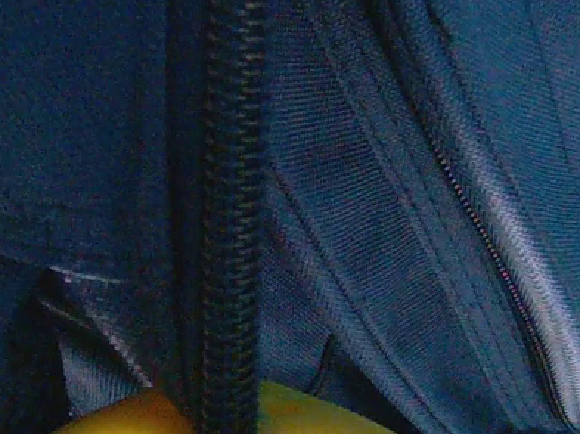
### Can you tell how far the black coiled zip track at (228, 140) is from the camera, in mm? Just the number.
64

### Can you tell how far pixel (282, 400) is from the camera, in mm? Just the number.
82

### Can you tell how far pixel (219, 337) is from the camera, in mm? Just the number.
70

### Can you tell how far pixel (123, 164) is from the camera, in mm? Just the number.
67

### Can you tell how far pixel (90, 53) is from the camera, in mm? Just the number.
64

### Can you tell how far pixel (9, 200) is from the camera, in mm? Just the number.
70

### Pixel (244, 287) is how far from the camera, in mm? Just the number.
69

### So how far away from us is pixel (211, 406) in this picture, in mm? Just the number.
73

